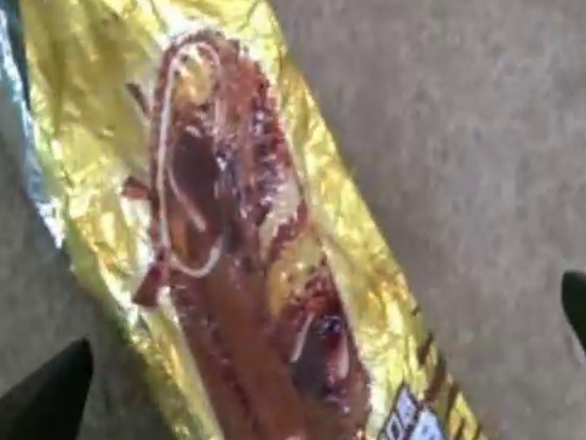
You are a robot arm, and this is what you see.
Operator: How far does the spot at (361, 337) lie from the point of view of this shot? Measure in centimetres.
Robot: Approximately 15 centimetres.
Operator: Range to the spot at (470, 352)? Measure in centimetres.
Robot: Approximately 17 centimetres.
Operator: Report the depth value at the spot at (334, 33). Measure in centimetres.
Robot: Approximately 17 centimetres.
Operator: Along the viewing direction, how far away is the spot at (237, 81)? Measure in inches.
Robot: Approximately 6 inches.
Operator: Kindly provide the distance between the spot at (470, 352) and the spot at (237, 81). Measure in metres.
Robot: Approximately 0.09 metres.
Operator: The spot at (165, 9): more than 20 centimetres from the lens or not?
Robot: No.
